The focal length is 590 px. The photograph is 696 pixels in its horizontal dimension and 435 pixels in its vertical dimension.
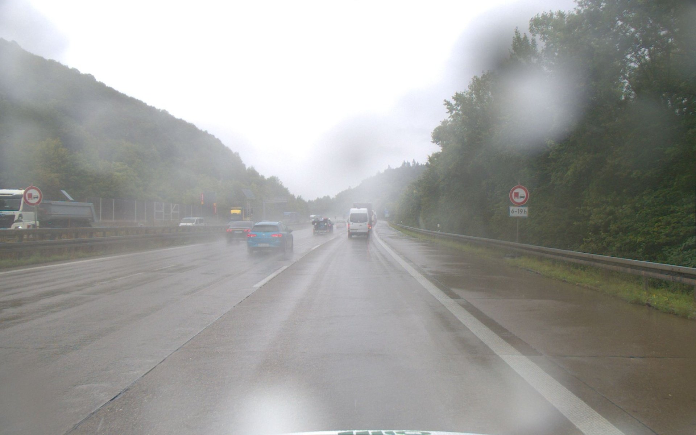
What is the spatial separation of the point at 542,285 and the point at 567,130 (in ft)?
18.8

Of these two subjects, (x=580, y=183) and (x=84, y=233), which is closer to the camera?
(x=84, y=233)

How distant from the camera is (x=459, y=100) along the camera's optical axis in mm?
40621

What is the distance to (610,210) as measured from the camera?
22.2 m

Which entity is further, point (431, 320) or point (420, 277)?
point (420, 277)

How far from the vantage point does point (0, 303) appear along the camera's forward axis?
22158mm

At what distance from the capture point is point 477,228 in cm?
2323

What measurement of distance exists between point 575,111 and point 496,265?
6.39 meters

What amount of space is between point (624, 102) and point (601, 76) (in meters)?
2.51

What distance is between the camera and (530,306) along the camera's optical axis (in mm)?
22598

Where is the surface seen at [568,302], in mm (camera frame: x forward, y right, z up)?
(22173, 8121, -3202)

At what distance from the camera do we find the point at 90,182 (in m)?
23.7

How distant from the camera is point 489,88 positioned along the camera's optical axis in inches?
1732

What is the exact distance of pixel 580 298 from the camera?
22073 millimetres

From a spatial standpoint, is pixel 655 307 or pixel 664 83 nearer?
pixel 655 307

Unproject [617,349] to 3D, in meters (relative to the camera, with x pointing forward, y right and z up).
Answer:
(7.12, 3.21, -1.57)

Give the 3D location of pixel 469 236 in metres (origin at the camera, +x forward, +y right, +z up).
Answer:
(23.31, 4.60, -0.85)

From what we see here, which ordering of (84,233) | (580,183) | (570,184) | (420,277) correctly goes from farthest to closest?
(580,183)
(84,233)
(570,184)
(420,277)

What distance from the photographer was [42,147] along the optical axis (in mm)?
22455

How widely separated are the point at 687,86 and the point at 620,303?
934 centimetres

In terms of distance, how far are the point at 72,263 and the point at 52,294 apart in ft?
4.39

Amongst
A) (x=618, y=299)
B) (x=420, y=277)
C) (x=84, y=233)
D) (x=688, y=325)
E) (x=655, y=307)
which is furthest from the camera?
(x=84, y=233)

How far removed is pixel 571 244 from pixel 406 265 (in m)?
10.4
